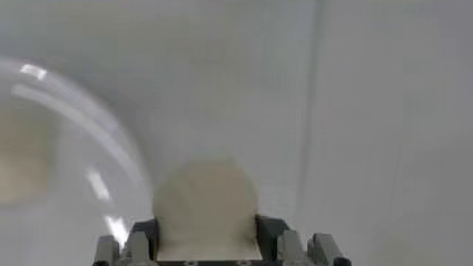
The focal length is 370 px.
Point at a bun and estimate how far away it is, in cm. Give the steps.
Pixel: (205, 199)
Opposite edges: (154, 212), (257, 208)
Size in the image = √((257 - 154)² + (212 - 208)²) = 103 px
Physical size ≈ 6.3 cm
Depth = focal length × physical size / size in the image = 370 × 6.3 / 103 = 22.6 cm
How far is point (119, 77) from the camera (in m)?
0.340
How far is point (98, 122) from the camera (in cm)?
32.4
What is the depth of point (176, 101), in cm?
36.4
